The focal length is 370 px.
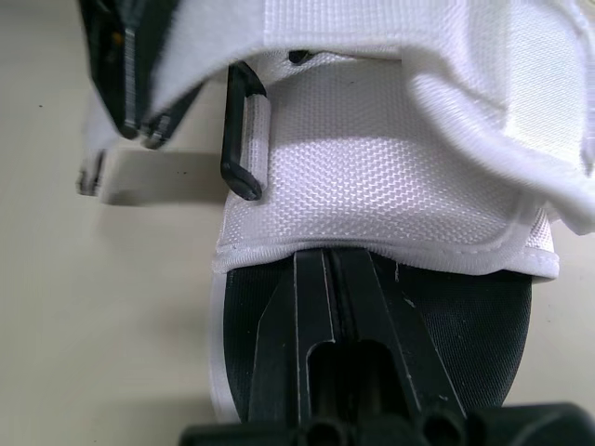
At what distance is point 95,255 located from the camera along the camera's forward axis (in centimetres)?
11.7

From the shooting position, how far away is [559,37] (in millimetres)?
97

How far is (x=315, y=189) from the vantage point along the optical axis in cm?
8.8

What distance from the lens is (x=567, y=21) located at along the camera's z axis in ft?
0.33

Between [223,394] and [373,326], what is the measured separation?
55 millimetres

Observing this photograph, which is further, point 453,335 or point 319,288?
point 453,335

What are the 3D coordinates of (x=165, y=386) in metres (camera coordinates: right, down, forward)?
(-0.039, 0.047, 0.105)

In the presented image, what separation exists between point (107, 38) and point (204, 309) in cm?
7.8

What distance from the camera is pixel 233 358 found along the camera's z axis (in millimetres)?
94

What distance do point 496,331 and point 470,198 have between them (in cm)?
4.0

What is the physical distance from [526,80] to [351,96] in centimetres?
4.2

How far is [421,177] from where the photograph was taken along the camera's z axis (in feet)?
0.29

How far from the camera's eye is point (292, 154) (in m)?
0.09

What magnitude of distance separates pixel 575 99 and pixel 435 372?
85mm

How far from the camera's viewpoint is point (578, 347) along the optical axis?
4.61 inches

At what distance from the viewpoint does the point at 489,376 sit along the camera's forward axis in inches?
3.81

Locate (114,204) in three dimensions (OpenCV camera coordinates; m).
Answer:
(-0.063, -0.007, 0.124)

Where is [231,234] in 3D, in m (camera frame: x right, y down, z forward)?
(-0.018, 0.003, 0.097)

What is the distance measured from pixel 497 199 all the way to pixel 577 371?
2.79 inches

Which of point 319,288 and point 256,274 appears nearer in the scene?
point 319,288

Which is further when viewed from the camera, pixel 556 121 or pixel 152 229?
pixel 152 229
